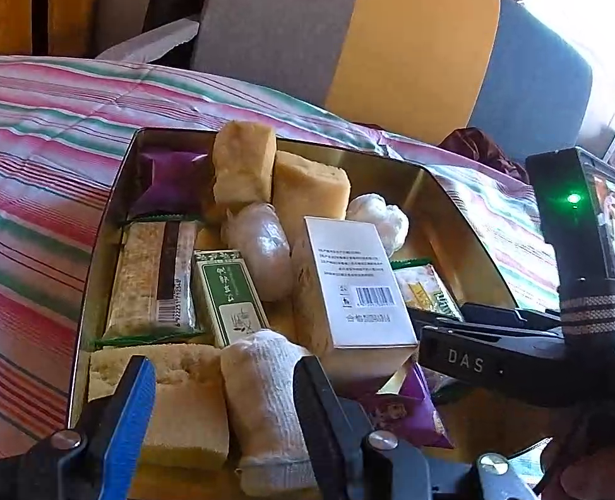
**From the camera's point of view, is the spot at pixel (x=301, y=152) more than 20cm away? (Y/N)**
Y

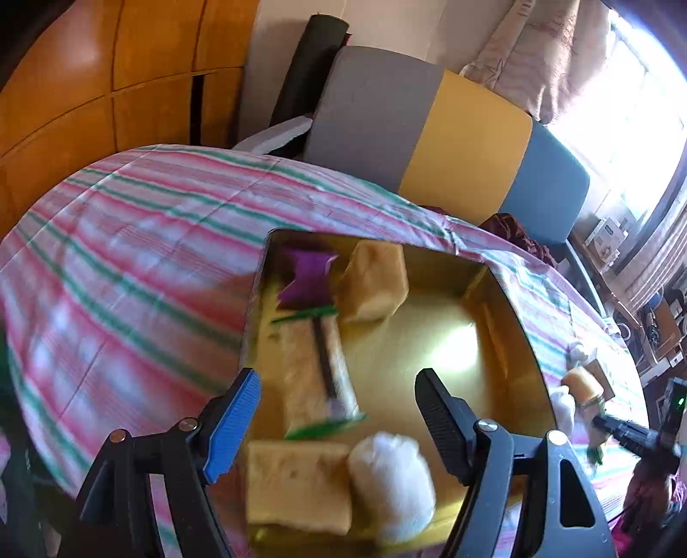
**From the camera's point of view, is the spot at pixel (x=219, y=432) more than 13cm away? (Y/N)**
N

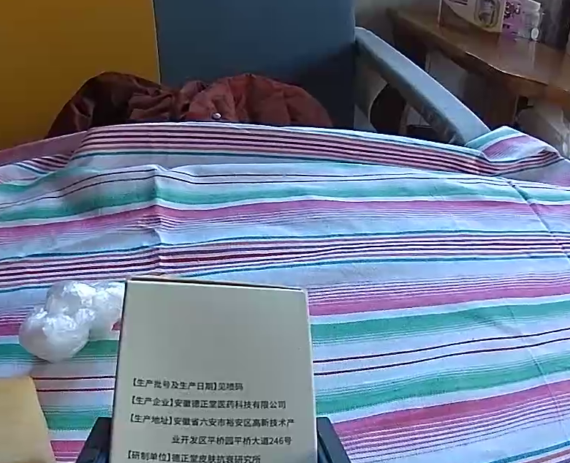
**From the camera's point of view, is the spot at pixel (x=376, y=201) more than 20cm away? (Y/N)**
Y

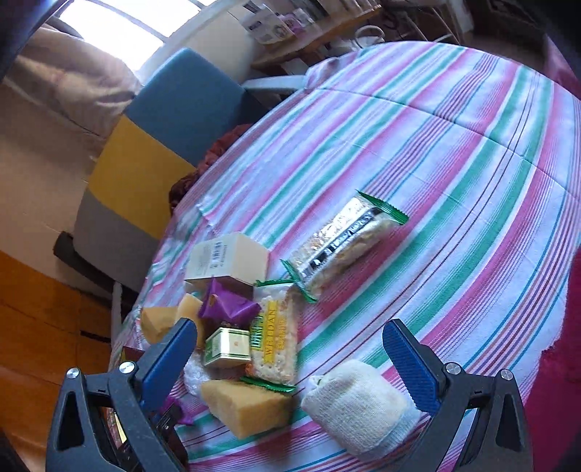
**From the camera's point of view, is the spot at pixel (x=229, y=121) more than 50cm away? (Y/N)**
Y

